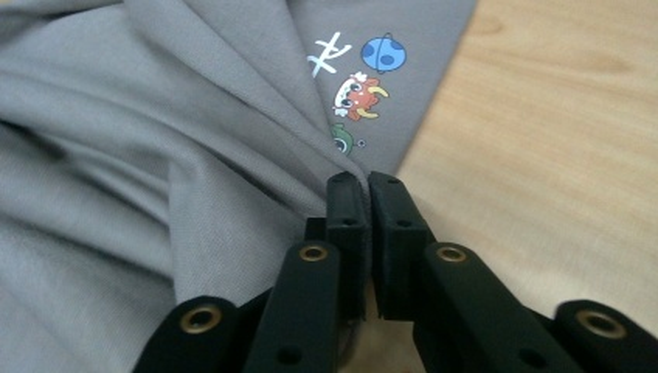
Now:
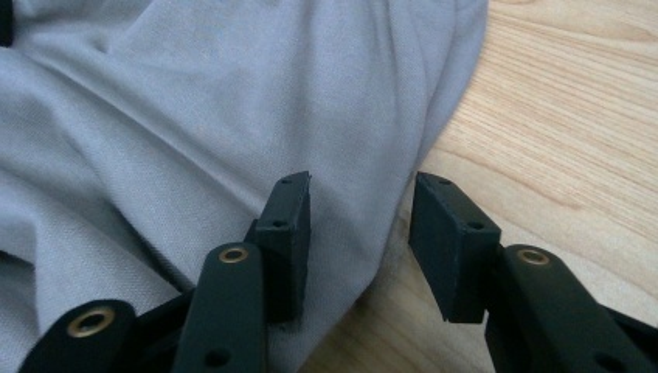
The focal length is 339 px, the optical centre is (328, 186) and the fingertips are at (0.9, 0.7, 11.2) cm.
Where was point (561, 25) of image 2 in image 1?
[529, 55]
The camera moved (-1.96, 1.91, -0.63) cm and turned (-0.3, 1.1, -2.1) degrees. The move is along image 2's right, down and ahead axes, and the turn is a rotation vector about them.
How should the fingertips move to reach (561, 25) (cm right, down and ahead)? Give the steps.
In image 1: (529, 55)
Lens distortion: small
Corrected for the turn = (529, 55) rotated by (0.3, -1.1, 2.1) degrees = (525, 62)
Shift in y = 62 - 25 = 37 px
Pixels from centre = 62 - 186 = -124 px
Depth = (focal length * move down - pixels from centre * move ahead) / shift = (339 * 1.91 - (-124) * (-0.63)) / 37 = (647.49 - 78.12) / 37 = 569.37 / 37 = 15.4 cm
Right of the camera = (x - centre x) * depth / focal length = (561 - 328) * 15.4 / 339 = 10.6 cm
Down from the camera = (y - centre y) * depth / focal length = (25 - 186) * 15.4 / 339 = -7.3 cm
Offset = (right, down, depth) - fingertips = (10.6, -7.3, 15.4) - (0.9, 0.7, 11.2) = (9.7, -8.0, 4.2) cm
If I closed now, would that point be between the fingertips? no
